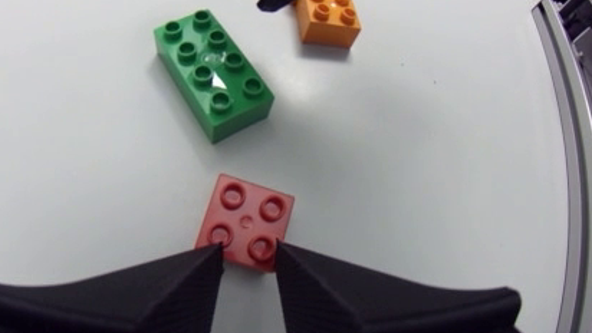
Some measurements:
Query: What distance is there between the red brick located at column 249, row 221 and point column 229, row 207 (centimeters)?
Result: 0.9 cm
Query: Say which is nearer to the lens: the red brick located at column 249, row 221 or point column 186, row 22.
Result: the red brick located at column 249, row 221
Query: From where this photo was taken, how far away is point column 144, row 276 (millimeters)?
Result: 68 mm
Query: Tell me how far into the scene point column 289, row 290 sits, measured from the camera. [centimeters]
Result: 9.9 cm
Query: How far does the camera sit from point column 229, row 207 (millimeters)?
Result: 121 mm
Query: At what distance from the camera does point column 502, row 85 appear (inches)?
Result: 8.9 in
